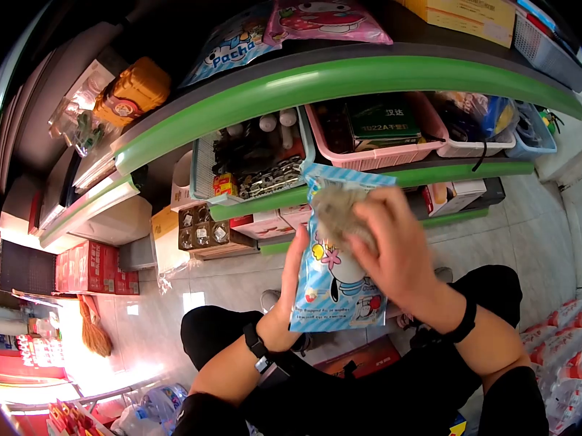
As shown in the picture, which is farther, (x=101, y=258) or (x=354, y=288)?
(x=101, y=258)

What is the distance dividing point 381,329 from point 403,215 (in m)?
0.739

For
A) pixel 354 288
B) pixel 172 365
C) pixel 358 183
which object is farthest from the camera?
pixel 172 365

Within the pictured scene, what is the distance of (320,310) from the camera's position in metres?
0.258

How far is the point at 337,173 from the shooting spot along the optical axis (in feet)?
0.955

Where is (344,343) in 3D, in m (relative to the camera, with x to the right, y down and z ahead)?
(0.220, 0.519, 0.805)

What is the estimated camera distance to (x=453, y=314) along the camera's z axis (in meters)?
0.208

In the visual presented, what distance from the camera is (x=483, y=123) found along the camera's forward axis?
0.285 metres

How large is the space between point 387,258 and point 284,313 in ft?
0.497

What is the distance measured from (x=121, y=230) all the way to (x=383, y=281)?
112.5 centimetres

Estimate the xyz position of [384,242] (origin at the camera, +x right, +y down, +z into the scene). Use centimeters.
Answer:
(9.5, 2.4, 21.5)

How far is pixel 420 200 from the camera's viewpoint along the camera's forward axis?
715 millimetres

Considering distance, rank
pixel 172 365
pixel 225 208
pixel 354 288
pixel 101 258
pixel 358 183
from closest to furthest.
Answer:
pixel 354 288
pixel 358 183
pixel 225 208
pixel 101 258
pixel 172 365

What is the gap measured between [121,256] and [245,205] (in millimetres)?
1169

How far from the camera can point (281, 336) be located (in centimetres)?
28.2

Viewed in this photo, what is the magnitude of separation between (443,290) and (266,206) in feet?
1.228

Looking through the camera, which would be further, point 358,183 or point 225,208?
point 225,208

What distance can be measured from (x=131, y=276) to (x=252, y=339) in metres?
1.376

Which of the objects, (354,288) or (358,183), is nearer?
(354,288)

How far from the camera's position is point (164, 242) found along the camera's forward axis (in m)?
0.861

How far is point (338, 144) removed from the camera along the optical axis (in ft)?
1.471

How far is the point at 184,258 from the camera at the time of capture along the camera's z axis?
2.624ft

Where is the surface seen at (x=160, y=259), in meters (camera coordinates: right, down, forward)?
(-0.564, 0.171, 0.841)
